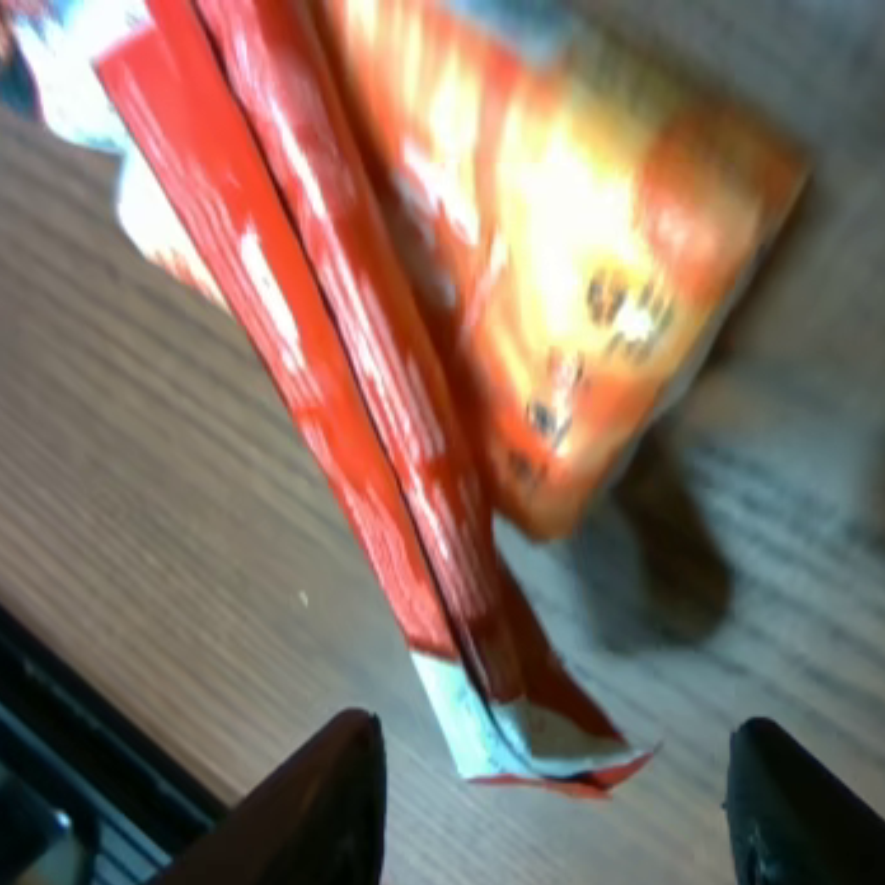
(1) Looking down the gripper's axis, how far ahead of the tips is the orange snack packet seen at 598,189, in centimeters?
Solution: about 1.1 centimeters
